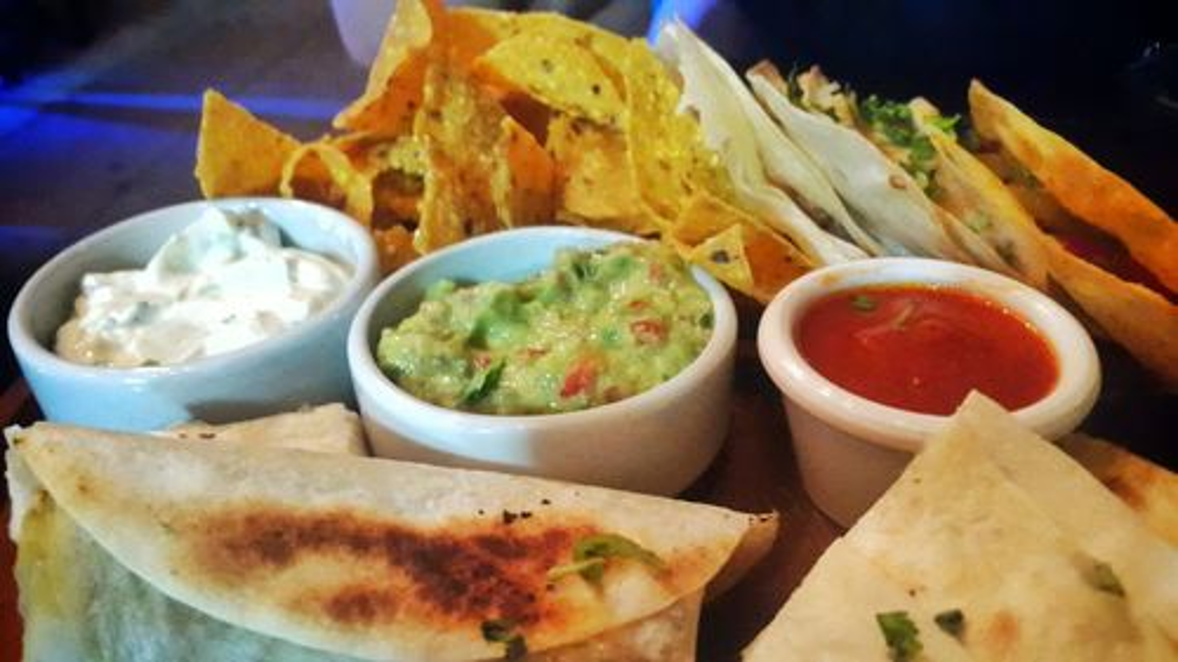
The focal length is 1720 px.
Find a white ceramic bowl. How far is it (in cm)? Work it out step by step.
Pixel: (566, 439)
Edge pixels: (349, 340), (726, 429)
Size in the image = sqrt((726 - 349)^2 + (429 - 340)^2) = 387 px
Physical size ≈ 8.6 cm
Distance from the camera = focal length * physical size / size in the image = 1720 * 8.6 / 387 = 38.2 cm
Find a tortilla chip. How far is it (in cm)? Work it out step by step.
Pixel: (458, 159)
Edge pixels: (455, 241), (458, 69)
Size in the image = sqrt((458 - 455)^2 + (241 - 69)^2) = 172 px
Physical size ≈ 4.5 cm
Distance from the camera = focal length * physical size / size in the image = 1720 * 4.5 / 172 = 45.0 cm
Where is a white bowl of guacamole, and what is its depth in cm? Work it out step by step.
Pixel: (547, 359)
Edge pixels: (349, 349), (731, 368)
Size in the image = sqrt((731 - 349)^2 + (368 - 349)^2) = 382 px
Physical size ≈ 8.6 cm
Distance from the camera = focal length * physical size / size in the image = 1720 * 8.6 / 382 = 38.7 cm
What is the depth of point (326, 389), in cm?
42.1
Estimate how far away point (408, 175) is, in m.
0.478
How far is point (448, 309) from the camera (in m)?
0.407
